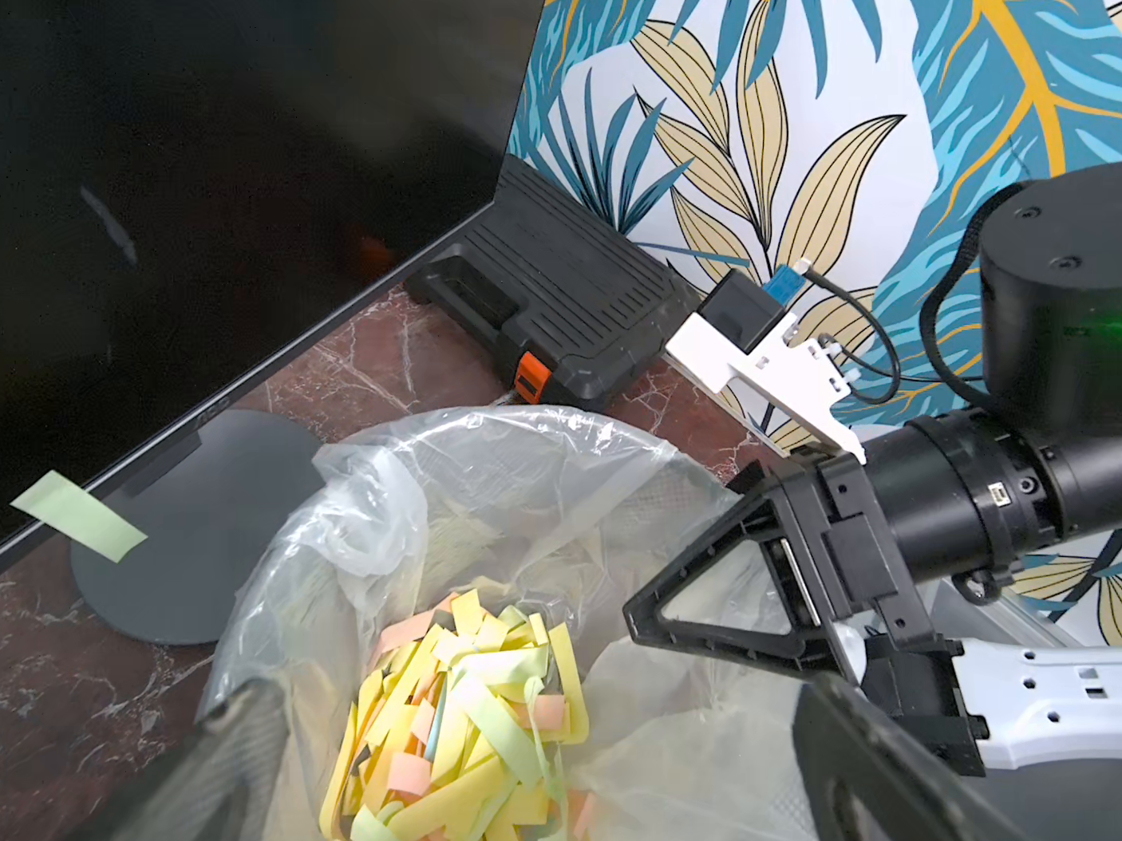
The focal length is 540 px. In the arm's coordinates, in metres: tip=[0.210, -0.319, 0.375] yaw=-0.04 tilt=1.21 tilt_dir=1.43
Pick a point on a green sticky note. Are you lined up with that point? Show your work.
Green sticky note: pixel (77, 516)
Going straight down, the gripper lands at: (409, 829)
Offset right in the picture ≈ -0.188 m
Offset up in the picture ≈ 0.111 m
Picture right, in the arm's axes = (cos(yaw), sin(yaw)) = (cos(-0.04), sin(-0.04)) = (0.999, -0.040)
Picture up, in the arm's axes = (-sin(yaw), cos(yaw)) = (0.040, 0.999)
Move = offset right · picture right + offset up · picture up = -0.188 · (0.999, -0.040) + 0.111 · (0.040, 0.999) = (-0.183, 0.118) m
Goal = tip + move = (0.210, -0.319) + (-0.183, 0.118) = (0.027, -0.201) m
Length of the move = √((-0.183)² + 0.118²) = 0.218 m
Lined up (within 0.02 m)? 0.218 ≥ 0.02, so no
